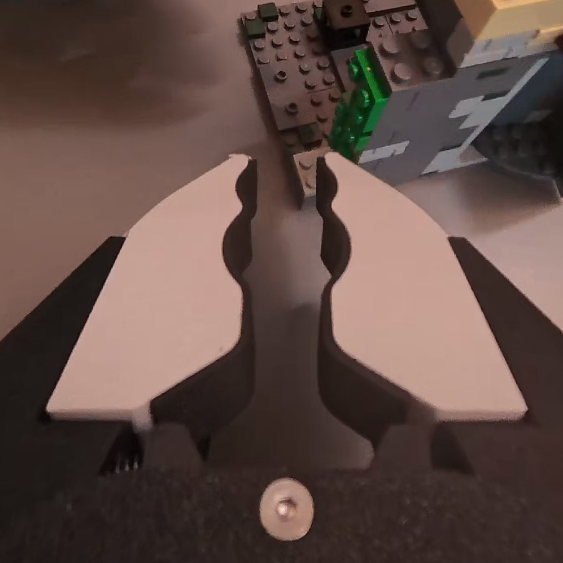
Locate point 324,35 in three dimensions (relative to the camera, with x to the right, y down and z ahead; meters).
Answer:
(0.019, -0.108, 0.180)

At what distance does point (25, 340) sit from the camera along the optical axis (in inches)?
3.01

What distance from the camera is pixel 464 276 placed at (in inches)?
3.40

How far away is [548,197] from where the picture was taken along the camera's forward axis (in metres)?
0.179

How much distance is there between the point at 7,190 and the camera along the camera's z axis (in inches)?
6.69

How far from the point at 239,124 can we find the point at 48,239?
84mm

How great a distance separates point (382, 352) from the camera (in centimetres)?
7.5

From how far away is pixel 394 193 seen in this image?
10.6cm

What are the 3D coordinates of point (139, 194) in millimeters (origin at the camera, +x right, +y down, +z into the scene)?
(-54, -35, 172)

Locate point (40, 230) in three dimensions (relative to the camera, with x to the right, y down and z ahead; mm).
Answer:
(-89, -21, 168)

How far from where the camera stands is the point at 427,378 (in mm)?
71

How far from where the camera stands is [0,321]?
16.2 centimetres

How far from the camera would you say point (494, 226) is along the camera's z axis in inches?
6.91
